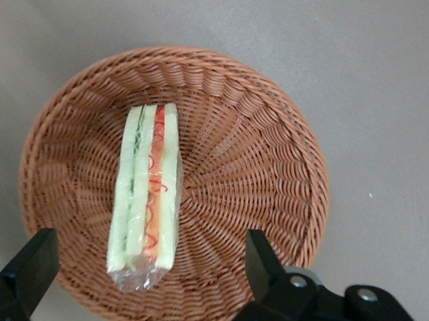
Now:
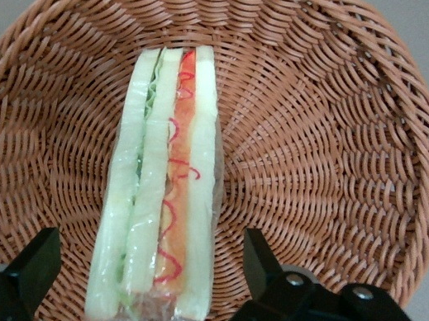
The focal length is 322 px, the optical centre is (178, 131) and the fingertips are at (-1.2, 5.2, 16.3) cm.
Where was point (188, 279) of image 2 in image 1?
[161, 247]
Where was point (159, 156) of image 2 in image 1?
[143, 179]
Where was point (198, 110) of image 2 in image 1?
[166, 148]
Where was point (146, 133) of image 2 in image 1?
[135, 165]
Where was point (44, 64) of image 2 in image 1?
[68, 122]
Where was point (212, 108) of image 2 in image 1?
[174, 146]
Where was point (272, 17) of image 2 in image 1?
[211, 82]
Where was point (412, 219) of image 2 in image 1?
[309, 205]
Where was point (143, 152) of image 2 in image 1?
[134, 177]
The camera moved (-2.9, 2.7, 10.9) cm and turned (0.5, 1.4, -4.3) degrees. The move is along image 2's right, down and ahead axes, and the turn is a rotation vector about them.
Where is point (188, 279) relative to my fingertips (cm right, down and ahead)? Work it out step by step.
Match in image 1: (161, 247)
Lens distortion: small
Corrected for the turn = (161, 247) rotated by (-0.5, -1.4, 4.3) degrees = (144, 249)
Parallax in x = 144 - 188 = -44 px
Pixels from centre = 144 - 178 = -34 px
Depth = (focal length * move right - pixels from centre * move ahead) / parallax = (322 * (-2.9) - (-34) * 10.9) / (-44) = (-933.8 - (-370.6)) / (-44) = -563.2 / (-44) = 12.8 cm
Right of the camera = (x - centre x) * depth / focal length = (188 - 178) * 12.8 / 322 = 0.4 cm
Down from the camera = (y - centre y) * depth / focal length = (279 - 131) * 12.8 / 322 = 5.9 cm
Offset = (right, down, depth) - fingertips = (0.4, 5.9, 12.8) - (-1.2, 5.2, 16.3) = (1.6, 0.7, -3.5) cm
Would closing now pinch that exact spot? maybe
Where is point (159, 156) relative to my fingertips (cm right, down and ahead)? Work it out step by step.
Match in image 1: (143, 179)
Lens distortion: small
Corrected for the turn = (143, 179) rotated by (-0.5, -1.4, 4.3) degrees = (131, 179)
Parallax in x = 131 - 159 = -28 px
Pixels from centre = 131 - 178 = -47 px
Depth = (focal length * move right - pixels from centre * move ahead) / parallax = (322 * (-2.9) - (-47) * 10.9) / (-28) = (-933.8 - (-512.3)) / (-28) = -421.5 / (-28) = 15.1 cm
Right of the camera = (x - centre x) * depth / focal length = (159 - 178) * 15.1 / 322 = -0.9 cm
Down from the camera = (y - centre y) * depth / focal length = (156 - 131) * 15.1 / 322 = 1.2 cm
Offset = (right, down, depth) - fingertips = (-0.9, 1.2, 15.1) - (-1.2, 5.2, 16.3) = (0.3, -4.0, -1.2) cm
Would closing now pinch that exact spot? no
